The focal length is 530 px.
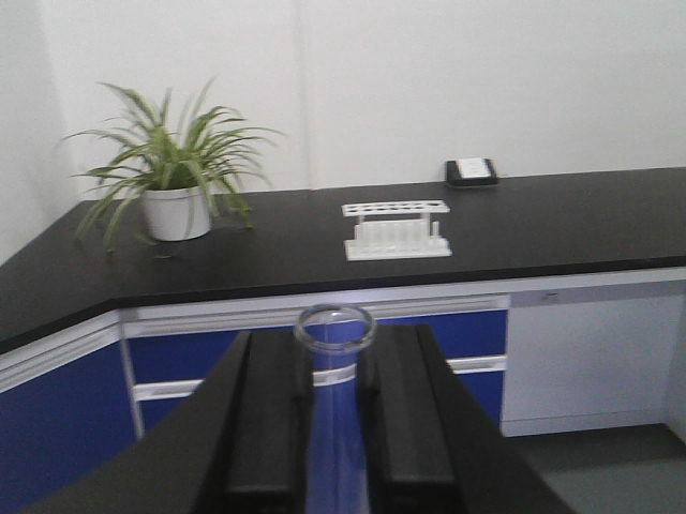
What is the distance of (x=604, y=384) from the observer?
5.235 ft

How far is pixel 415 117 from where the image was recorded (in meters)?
1.639

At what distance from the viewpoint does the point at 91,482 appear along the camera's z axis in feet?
0.219

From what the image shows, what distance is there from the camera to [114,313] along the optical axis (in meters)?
0.992

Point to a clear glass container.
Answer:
[334, 322]

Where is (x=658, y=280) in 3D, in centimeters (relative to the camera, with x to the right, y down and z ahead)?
(65.9, 9.2, 107.5)

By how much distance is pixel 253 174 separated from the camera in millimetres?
1647

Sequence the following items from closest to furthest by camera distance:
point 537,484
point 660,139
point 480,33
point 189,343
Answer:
1. point 537,484
2. point 189,343
3. point 480,33
4. point 660,139

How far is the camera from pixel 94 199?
1.604 metres

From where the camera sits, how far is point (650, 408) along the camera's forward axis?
1647 millimetres

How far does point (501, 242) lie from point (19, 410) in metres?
0.975

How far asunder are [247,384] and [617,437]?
186.4 cm

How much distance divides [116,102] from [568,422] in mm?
1652

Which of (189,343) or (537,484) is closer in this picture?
(537,484)

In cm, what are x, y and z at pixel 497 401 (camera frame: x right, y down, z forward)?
(36.1, 36.1, 115.2)

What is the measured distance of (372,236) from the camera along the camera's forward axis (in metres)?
1.124

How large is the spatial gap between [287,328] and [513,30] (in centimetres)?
114.6
